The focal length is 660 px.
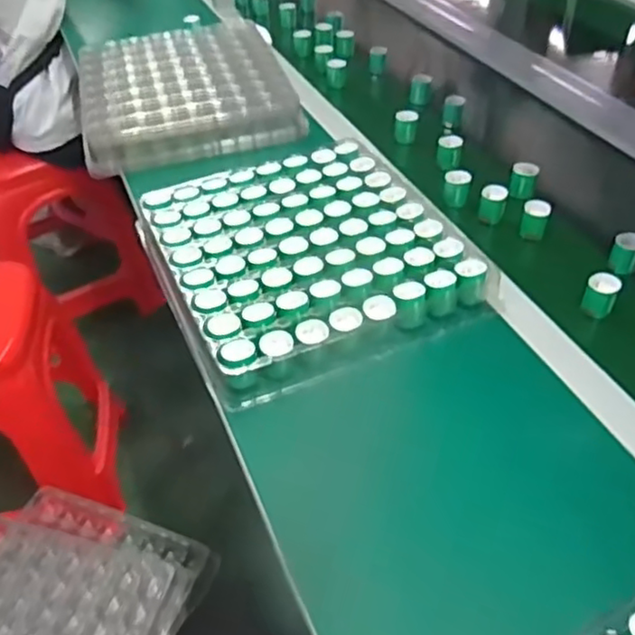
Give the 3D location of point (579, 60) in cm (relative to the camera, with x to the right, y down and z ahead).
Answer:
(60.9, -59.6, 158.6)

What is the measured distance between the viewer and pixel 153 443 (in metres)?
1.439

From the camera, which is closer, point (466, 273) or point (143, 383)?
point (466, 273)

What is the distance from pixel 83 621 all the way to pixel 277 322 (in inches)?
20.01

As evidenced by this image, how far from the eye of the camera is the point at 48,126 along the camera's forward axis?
1391 mm

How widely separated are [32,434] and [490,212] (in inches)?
32.34

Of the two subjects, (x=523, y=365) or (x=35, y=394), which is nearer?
(x=523, y=365)

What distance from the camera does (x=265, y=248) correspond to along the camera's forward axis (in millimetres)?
714

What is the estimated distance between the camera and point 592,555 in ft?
1.780

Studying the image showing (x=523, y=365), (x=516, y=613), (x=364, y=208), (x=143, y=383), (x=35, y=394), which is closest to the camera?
(x=516, y=613)

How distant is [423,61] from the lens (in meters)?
2.074

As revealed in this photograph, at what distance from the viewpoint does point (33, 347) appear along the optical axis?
1098 mm

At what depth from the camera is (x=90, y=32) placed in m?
1.378

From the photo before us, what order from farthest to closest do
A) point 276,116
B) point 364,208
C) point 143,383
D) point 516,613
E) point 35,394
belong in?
point 143,383 → point 35,394 → point 276,116 → point 364,208 → point 516,613

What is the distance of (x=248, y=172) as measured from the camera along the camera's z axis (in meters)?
0.827

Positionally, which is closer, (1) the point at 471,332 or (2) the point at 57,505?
(1) the point at 471,332

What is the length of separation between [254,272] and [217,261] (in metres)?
0.046

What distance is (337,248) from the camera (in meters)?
0.703

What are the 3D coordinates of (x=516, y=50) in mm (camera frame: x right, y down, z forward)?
(512, -688, 1757)

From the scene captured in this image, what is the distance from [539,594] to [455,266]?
0.315m

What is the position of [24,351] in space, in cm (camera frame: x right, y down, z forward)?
(-47.6, 5.9, 105.2)

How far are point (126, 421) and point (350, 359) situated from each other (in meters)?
0.945

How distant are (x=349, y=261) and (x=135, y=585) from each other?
52.2 centimetres
